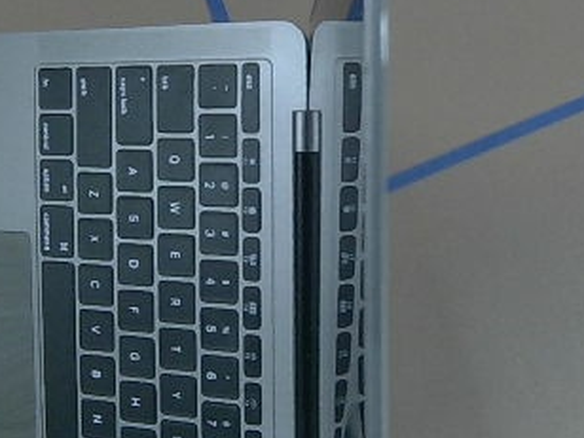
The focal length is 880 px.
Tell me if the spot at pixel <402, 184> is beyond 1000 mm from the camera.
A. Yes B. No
B
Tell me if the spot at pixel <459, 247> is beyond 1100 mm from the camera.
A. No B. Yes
A
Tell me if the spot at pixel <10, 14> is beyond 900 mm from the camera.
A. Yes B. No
B
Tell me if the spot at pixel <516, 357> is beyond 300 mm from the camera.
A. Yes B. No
A
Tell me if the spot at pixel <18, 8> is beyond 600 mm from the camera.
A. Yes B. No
B
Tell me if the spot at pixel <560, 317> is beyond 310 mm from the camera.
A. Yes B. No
A
